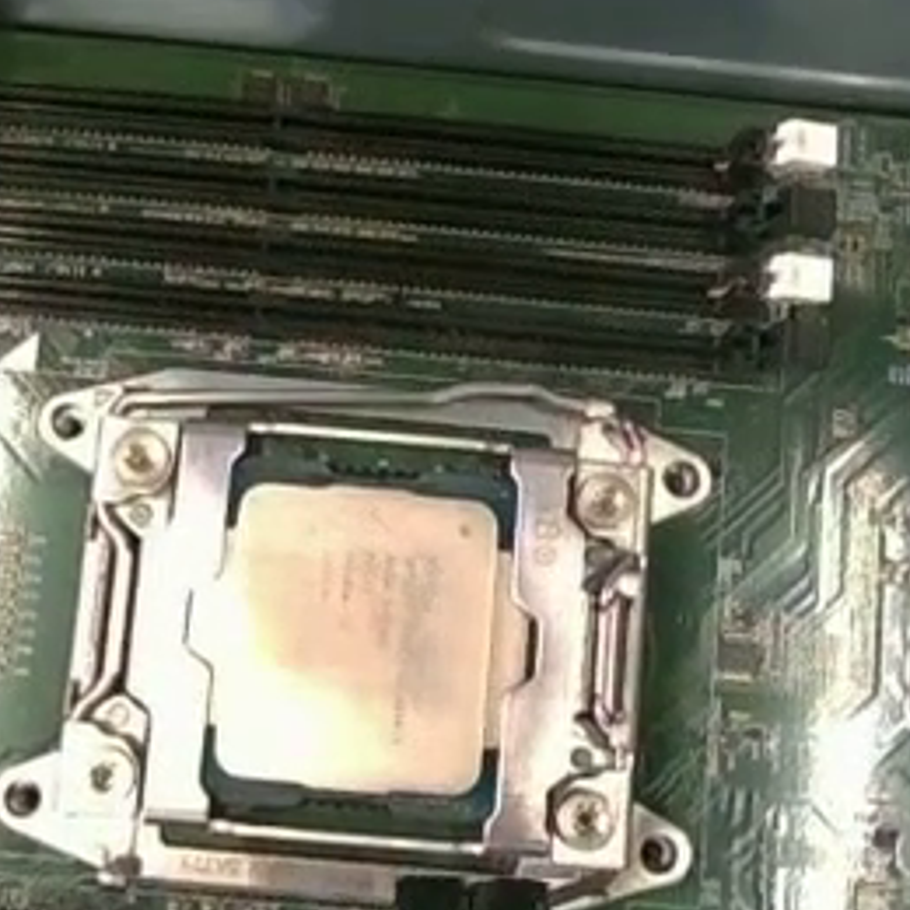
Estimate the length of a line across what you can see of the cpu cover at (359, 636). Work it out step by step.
Actual span ≈ 8.3 cm
Endpoints: (75, 618), (641, 655)
Span in the image = √((641 − 75)² + (655 − 618)²) = 567 px
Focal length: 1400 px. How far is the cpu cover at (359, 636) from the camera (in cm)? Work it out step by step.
Distance = focal length × actual span ÷ span in the image = 1400 × 8.3 ÷ 567 = 20.5 cm
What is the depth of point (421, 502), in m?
0.204
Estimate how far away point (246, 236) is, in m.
0.213
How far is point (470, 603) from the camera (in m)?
0.202
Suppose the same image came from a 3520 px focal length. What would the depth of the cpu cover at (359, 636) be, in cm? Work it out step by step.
Distance = focal length × actual span ÷ span in the image = 3520 × 8.3 ÷ 567 = 51.5 cm
